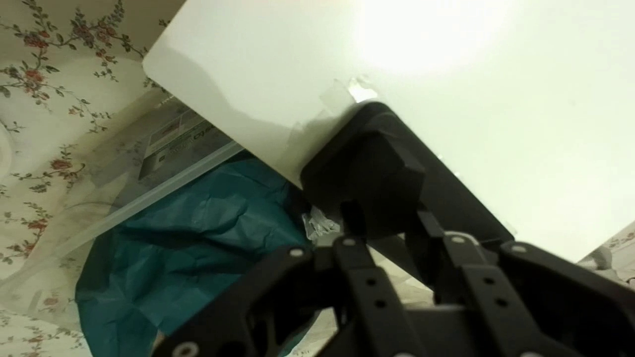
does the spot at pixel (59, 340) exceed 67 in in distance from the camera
No.

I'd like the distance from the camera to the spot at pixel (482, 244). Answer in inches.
8.5 in.

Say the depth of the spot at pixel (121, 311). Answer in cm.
38.7 cm.

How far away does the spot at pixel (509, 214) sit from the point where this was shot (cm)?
22.3 cm.

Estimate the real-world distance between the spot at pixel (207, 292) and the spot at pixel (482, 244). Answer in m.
0.248 m.

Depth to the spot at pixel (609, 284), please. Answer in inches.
4.0 in.

